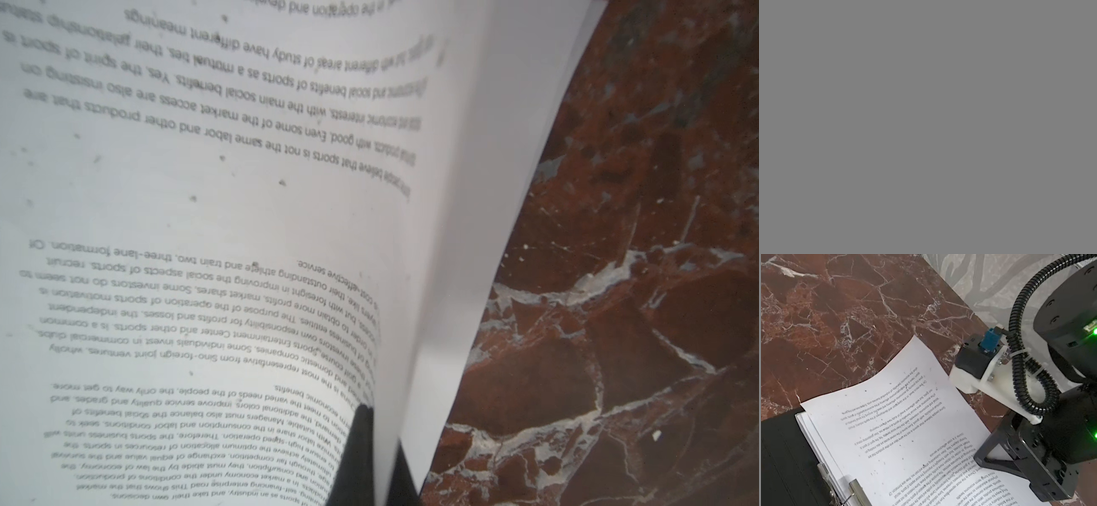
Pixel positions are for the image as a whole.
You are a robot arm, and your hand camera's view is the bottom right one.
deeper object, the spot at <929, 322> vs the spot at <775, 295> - the spot at <929, 322>
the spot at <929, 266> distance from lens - 753 mm
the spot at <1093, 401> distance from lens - 247 mm
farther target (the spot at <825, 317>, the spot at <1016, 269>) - the spot at <1016, 269>
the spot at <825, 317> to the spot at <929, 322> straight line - 231 mm
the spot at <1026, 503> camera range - 410 mm
